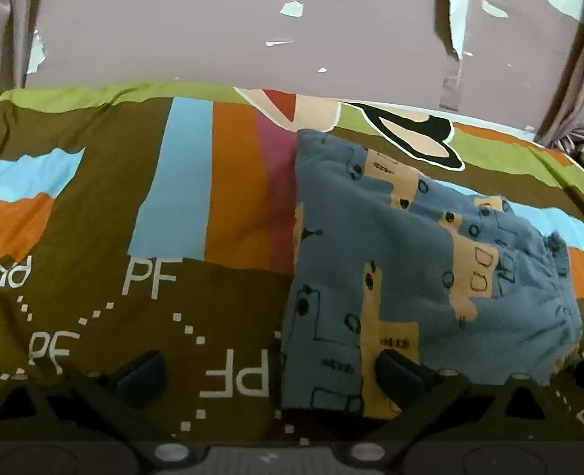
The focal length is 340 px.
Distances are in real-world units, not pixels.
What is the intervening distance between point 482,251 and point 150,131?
283 mm

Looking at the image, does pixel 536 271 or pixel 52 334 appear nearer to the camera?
pixel 52 334

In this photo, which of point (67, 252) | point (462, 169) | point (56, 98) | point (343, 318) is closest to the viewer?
point (343, 318)

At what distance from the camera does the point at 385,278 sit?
6.83 inches

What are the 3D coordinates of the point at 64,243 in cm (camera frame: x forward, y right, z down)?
(18.0, -14.7, 0.0)

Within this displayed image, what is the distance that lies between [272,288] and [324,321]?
5.0 cm

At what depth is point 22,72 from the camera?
0.287 m

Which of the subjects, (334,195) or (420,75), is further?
(420,75)

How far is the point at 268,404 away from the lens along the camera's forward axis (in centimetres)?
14.2

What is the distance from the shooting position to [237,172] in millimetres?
258

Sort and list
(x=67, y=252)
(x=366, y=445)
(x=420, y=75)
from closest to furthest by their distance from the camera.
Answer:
(x=366, y=445) < (x=67, y=252) < (x=420, y=75)

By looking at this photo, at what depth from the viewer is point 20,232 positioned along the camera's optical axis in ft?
0.595

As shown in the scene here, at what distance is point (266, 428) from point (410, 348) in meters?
0.082

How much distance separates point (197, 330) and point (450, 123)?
0.449m

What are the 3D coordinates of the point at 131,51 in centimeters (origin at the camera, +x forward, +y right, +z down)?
(34.1, -19.6, -24.4)

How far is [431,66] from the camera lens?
1.494 feet

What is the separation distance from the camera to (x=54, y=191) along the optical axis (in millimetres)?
213

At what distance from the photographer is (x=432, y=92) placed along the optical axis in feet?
1.607

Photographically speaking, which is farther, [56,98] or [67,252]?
[56,98]

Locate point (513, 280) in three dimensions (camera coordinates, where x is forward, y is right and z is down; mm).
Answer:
(191, 153, 25)

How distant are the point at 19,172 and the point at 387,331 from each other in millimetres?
321

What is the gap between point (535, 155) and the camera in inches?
16.80

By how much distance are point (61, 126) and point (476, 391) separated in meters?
0.378
